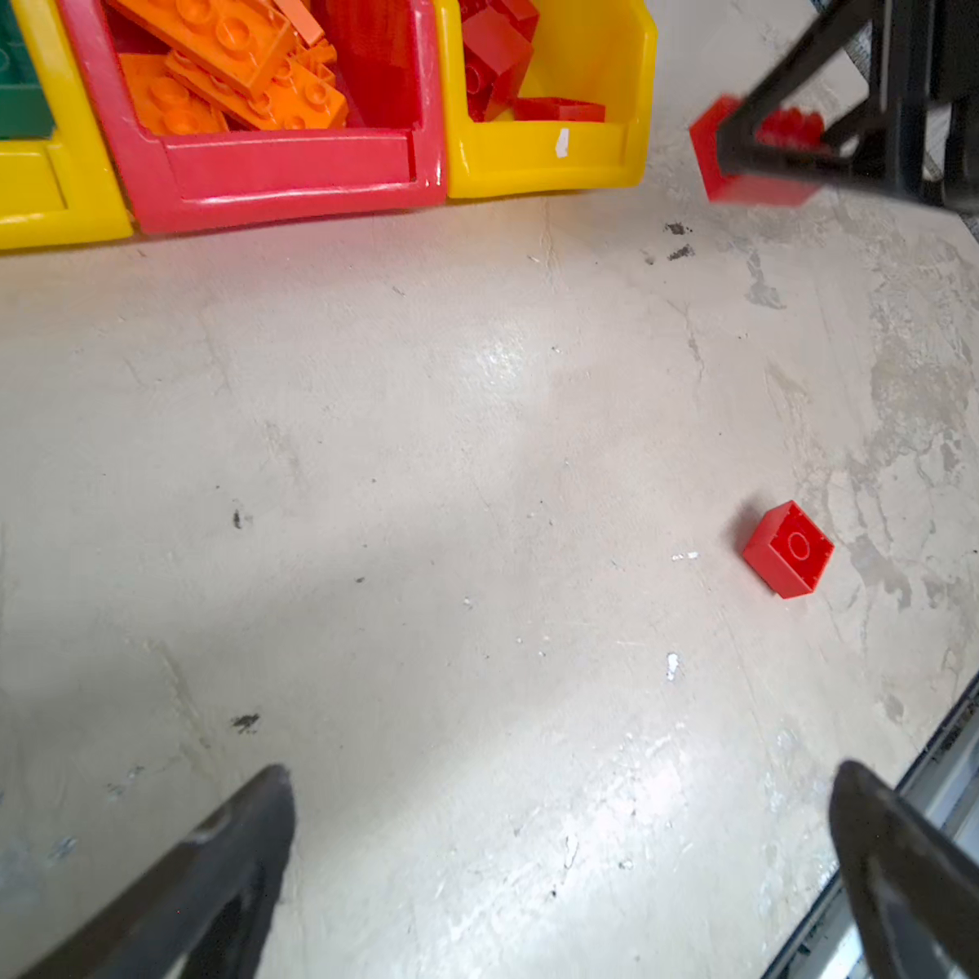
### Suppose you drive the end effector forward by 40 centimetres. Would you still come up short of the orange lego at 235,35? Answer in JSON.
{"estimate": false}

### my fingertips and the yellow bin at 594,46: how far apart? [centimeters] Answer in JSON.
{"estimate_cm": 33.8}

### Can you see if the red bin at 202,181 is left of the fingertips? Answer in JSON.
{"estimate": true}

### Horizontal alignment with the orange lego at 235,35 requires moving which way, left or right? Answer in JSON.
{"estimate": "left"}

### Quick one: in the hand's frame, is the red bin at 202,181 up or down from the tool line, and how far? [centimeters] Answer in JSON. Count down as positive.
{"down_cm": -8.7}

